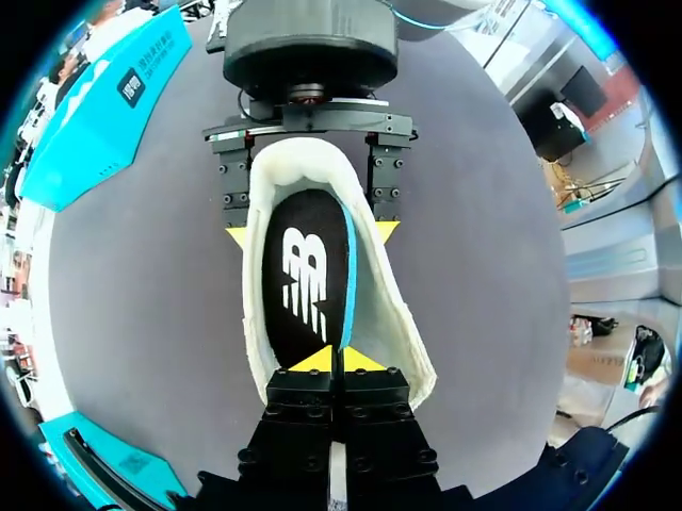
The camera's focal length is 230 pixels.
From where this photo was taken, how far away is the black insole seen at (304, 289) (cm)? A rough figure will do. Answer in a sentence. The scene depth at the black insole seen at (304, 289) is 12 centimeters.
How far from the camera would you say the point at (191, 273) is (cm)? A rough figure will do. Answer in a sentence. Along the camera's viewing axis, the point at (191, 273) is 18 centimeters out.
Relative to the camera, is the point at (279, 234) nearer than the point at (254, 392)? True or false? True
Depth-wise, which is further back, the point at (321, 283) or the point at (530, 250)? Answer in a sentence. As for the point at (321, 283) and the point at (530, 250), the farther away is the point at (530, 250).
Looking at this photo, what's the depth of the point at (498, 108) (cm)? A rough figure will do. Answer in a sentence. The point at (498, 108) has a depth from the camera of 26 centimeters.
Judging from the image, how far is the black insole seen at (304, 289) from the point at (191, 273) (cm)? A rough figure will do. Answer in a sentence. The black insole seen at (304, 289) and the point at (191, 273) sit about 14 centimeters from each other.
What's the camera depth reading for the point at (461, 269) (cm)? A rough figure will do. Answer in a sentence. The estimated depth of the point at (461, 269) from the camera is 21 centimeters.
